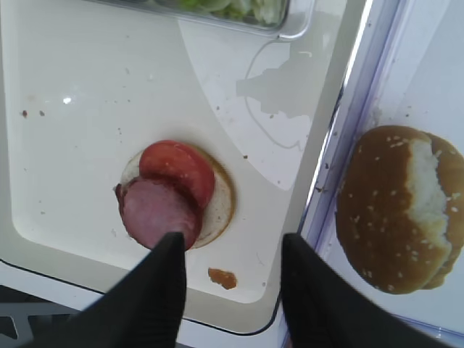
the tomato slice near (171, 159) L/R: Left
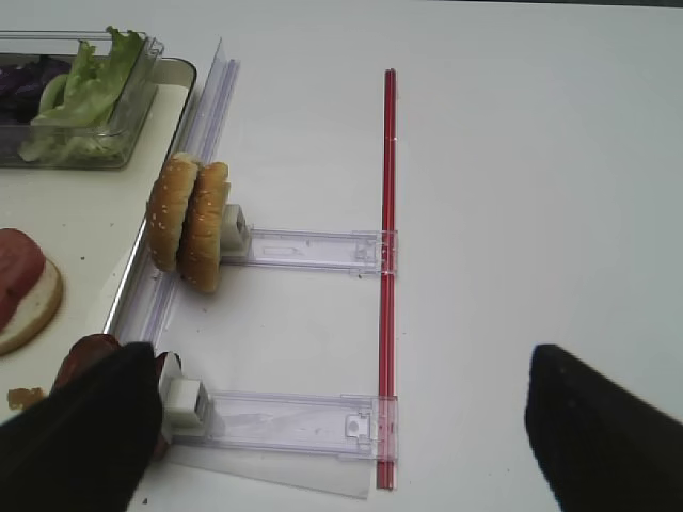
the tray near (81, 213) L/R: Left
